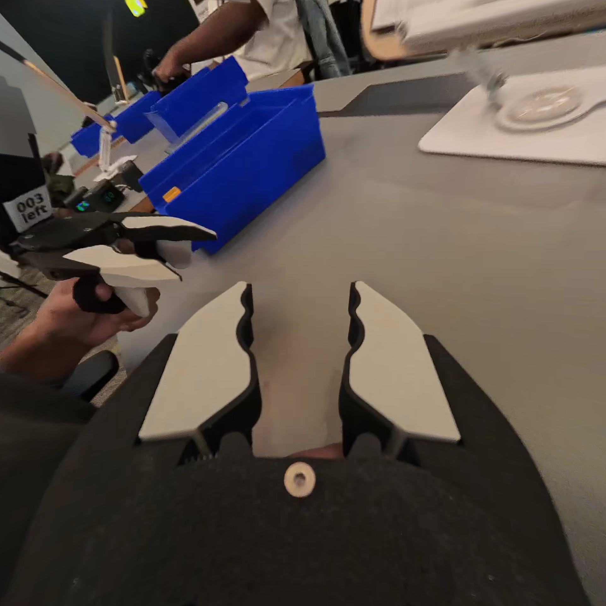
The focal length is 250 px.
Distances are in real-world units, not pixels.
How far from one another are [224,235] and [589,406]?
429 mm

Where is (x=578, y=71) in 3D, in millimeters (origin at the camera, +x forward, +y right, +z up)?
(308, 333, 280)

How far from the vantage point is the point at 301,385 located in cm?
23.0

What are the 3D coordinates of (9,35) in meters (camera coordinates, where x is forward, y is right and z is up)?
(2.858, -3.288, 2.992)

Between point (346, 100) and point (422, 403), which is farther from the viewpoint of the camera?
point (346, 100)

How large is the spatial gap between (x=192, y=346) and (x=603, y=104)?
0.454m

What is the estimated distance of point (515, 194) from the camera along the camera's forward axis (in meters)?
0.253

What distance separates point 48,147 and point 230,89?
156.17 inches

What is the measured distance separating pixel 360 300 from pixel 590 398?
163 mm

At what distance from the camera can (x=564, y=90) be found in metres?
0.290

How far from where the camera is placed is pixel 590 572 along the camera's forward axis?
0.388ft

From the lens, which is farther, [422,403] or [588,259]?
[588,259]

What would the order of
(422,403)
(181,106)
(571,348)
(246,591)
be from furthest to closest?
(181,106), (571,348), (422,403), (246,591)

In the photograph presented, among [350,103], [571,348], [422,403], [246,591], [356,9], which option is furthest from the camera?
[356,9]

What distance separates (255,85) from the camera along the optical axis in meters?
0.847

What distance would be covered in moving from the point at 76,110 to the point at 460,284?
15.850 ft

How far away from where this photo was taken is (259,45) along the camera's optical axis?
3.395 feet

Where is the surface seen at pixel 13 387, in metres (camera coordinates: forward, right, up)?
(0.236, -0.268, -0.078)

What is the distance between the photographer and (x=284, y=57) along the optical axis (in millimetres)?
1073

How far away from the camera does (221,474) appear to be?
0.050 metres

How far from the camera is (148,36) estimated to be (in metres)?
2.700

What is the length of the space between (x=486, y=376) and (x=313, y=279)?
0.604 feet

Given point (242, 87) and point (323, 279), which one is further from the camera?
point (242, 87)
